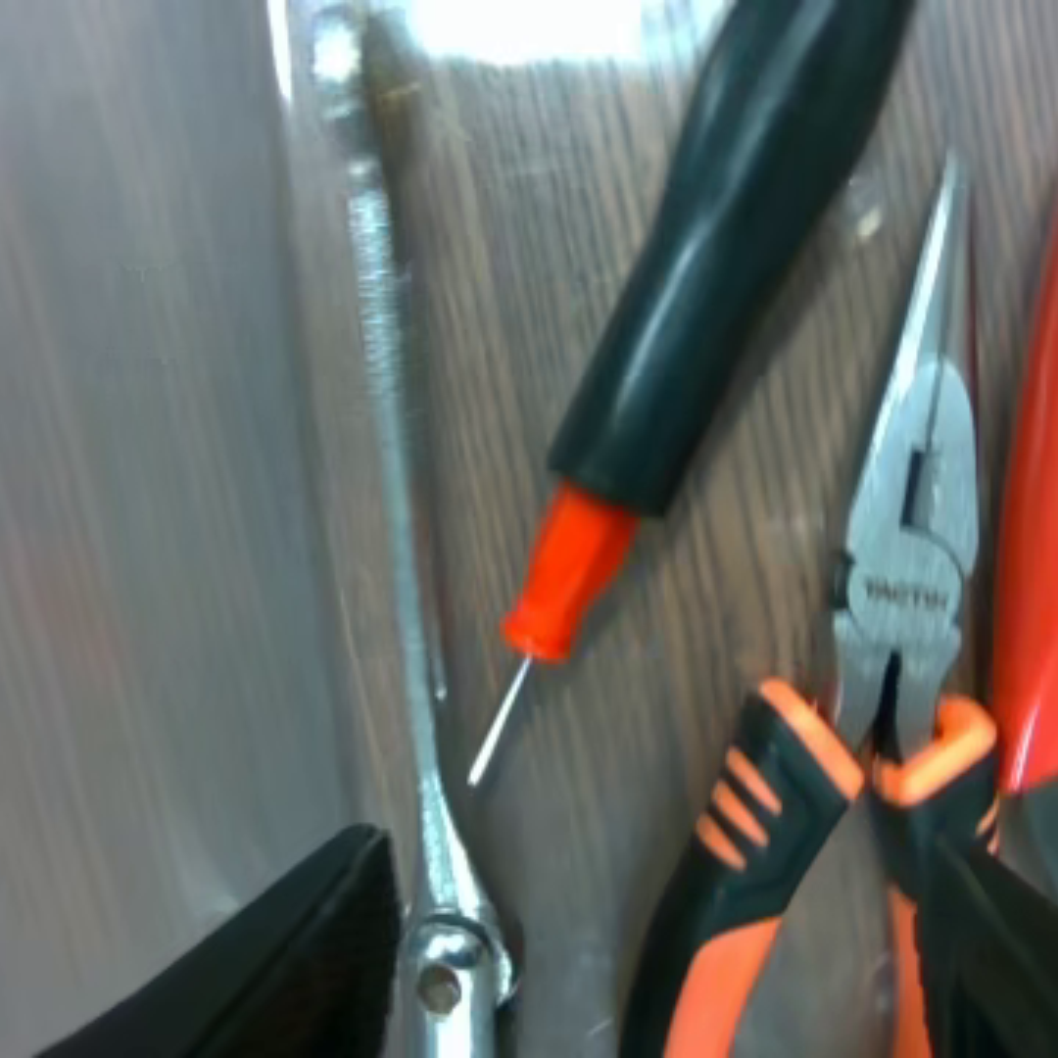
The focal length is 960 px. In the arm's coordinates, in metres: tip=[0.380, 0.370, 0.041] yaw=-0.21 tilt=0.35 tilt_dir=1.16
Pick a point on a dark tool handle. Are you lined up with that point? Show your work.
Dark tool handle: at (803, 54)
Where the gripper would land: (632, 730)
Offset right in the picture: about 0.020 m
Offset up in the picture: about 0.090 m
Picture right, in the arm's axes = (cos(yaw), sin(yaw)) = (cos(-0.21), sin(-0.21)) = (0.978, -0.208)
Picture up, in the arm's axes = (-sin(yaw), cos(yaw)) = (0.208, 0.978)
Move = offset right * picture right + offset up * picture up = 0.020 * (0.978, -0.208) + 0.090 * (0.208, 0.978) = (0.038, 0.084) m
Goal = tip + move = (0.380, 0.370) + (0.038, 0.084) = (0.418, 0.454) m
Distance to move = sqrt(0.038^2 + 0.084^2) = 0.092 m
Lined up (within 0.02 m)? 0.092 >= 0.02, so no
